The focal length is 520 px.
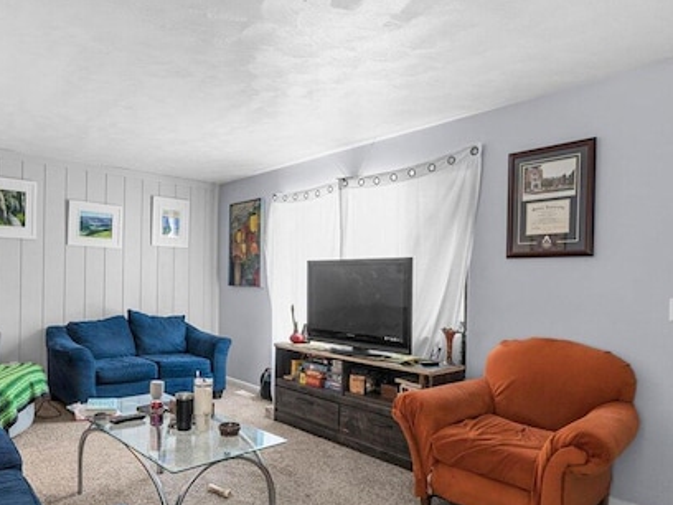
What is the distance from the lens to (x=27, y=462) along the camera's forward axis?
10.2 feet

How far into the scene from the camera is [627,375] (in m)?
2.98

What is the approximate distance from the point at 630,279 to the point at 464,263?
1.00 metres

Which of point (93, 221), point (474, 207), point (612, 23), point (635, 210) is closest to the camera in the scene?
point (612, 23)

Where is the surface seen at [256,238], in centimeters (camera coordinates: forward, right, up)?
(567, -89, 15)

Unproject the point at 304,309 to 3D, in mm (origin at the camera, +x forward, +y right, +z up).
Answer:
(4947, -321, -548)

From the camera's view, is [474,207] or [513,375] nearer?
[513,375]

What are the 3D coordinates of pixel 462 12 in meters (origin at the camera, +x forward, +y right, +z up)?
(2.44, 0.53, 1.03)

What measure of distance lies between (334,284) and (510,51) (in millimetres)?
2113

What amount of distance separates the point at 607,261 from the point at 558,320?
1.45ft

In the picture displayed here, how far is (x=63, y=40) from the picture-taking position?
99.5 inches

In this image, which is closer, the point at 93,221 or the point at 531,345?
the point at 531,345

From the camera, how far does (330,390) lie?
4.06m

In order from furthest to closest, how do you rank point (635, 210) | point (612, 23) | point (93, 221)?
point (93, 221) > point (635, 210) > point (612, 23)

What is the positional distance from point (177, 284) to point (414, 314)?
120 inches

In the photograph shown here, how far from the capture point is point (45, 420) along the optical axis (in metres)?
4.10

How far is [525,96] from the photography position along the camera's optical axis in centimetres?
354

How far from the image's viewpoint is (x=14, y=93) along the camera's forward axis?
3.20 meters

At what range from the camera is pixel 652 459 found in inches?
116

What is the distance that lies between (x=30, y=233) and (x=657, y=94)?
4.99 metres

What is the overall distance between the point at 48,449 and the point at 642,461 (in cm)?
369

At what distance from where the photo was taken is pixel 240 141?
14.5 feet

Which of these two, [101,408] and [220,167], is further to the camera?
[220,167]
